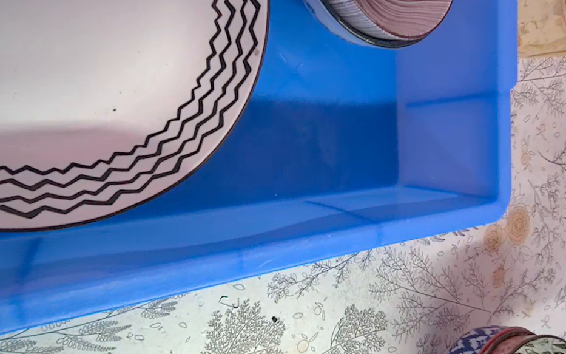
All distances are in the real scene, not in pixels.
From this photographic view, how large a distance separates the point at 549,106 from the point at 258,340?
377 mm

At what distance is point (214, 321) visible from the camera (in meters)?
0.274

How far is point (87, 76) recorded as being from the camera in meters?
0.217

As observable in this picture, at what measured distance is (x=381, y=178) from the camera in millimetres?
315

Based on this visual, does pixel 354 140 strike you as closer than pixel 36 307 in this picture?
No

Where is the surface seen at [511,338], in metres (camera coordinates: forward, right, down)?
(0.306, 0.184, 0.122)

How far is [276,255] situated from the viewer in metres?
0.180

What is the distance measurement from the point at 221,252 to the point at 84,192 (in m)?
0.073

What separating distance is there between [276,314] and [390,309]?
0.342 feet

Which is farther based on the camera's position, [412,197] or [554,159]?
[554,159]

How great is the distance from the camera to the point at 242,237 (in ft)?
0.636

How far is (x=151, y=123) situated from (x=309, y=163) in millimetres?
111

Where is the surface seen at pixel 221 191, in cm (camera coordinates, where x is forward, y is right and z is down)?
(26.4, -3.7, 0.9)

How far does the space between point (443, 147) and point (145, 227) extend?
0.199 meters

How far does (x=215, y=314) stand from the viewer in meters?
0.274

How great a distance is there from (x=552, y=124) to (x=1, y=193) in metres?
0.479

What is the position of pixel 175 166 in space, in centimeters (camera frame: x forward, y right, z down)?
(20.8, -5.1, -0.4)

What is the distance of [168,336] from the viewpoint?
263 mm

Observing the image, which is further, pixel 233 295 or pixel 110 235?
pixel 233 295

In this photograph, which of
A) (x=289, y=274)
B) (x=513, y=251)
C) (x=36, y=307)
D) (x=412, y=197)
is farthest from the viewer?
(x=513, y=251)

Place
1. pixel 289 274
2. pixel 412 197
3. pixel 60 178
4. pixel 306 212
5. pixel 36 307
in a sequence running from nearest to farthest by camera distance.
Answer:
1. pixel 36 307
2. pixel 60 178
3. pixel 306 212
4. pixel 412 197
5. pixel 289 274

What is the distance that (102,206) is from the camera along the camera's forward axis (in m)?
0.194

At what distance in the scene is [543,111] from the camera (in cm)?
41.0
